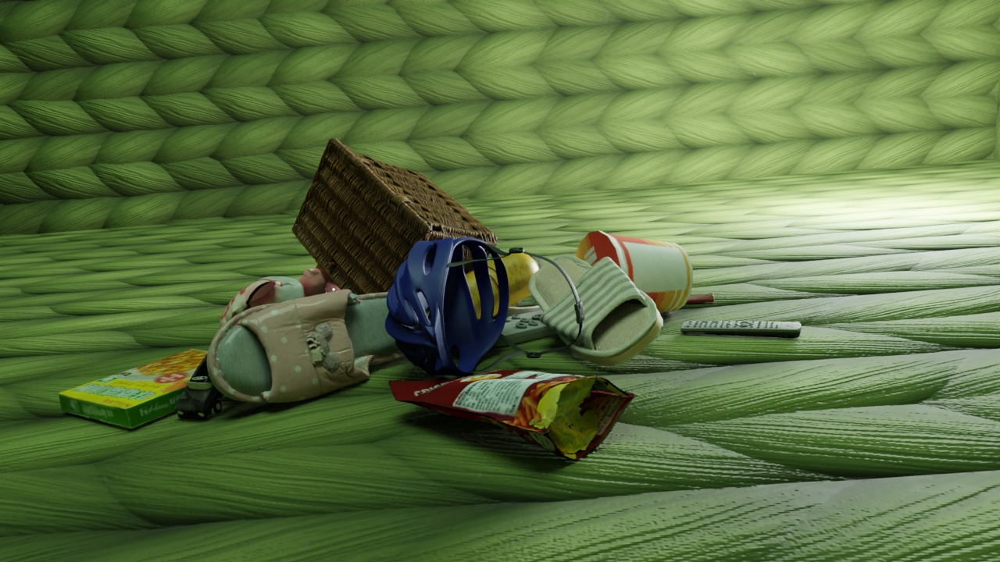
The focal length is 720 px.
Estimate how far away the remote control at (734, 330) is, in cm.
86.5
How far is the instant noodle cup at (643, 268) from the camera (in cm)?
96.5
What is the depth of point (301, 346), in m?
0.77
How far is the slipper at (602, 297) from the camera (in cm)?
87.4
